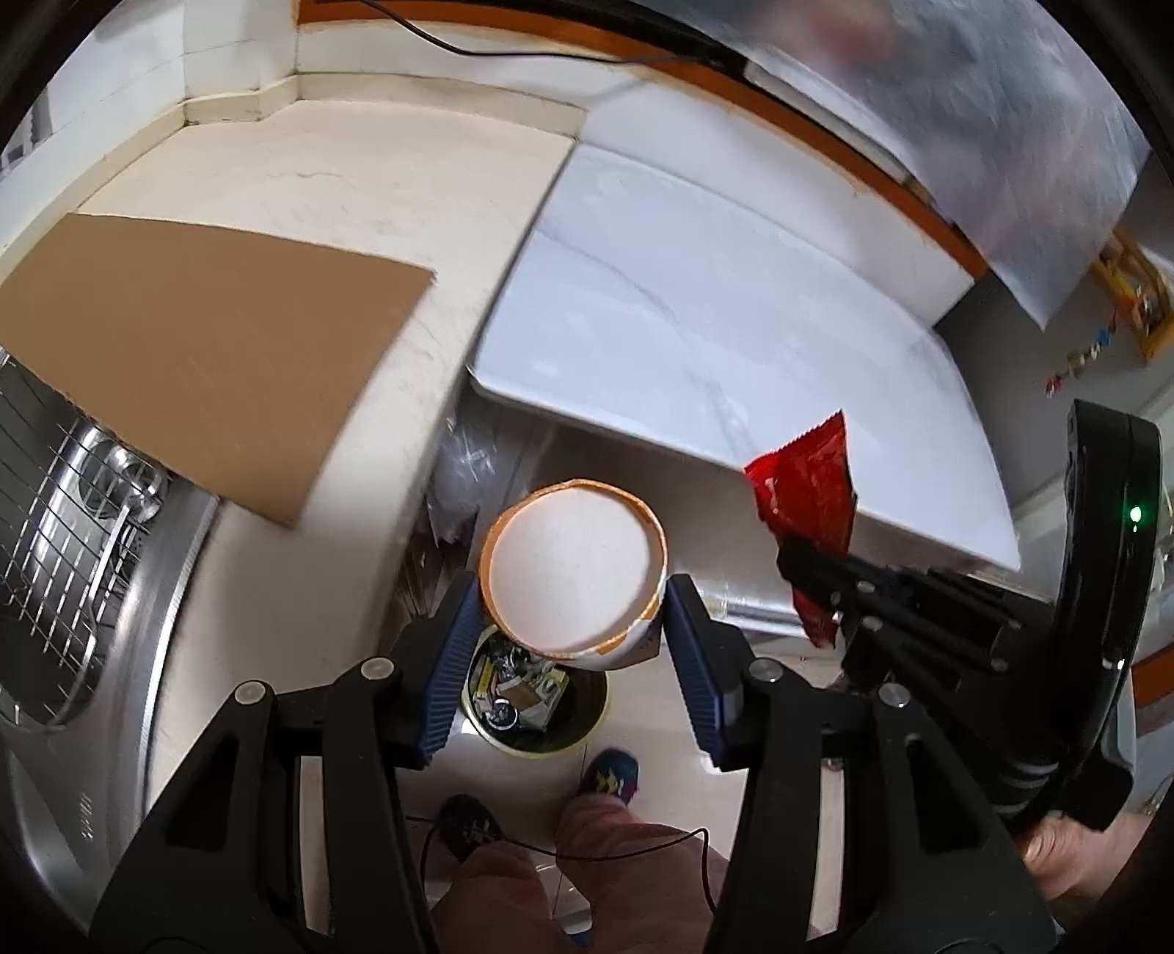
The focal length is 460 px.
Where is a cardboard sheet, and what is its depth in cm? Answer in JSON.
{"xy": [226, 352], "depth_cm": 17.9}
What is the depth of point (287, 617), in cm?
14.4
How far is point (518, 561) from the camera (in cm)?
11.2
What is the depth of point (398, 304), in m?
0.227
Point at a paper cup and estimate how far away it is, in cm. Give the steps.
Pixel: (572, 571)
Edge pixels: (486, 542), (662, 598)
Apparent size = √((662 − 486)² + (598 − 542)²) = 185 px
Physical size ≈ 4.7 cm
Depth = focal length × physical size / apparent size = 460 × 4.7 / 185 = 11.7 cm
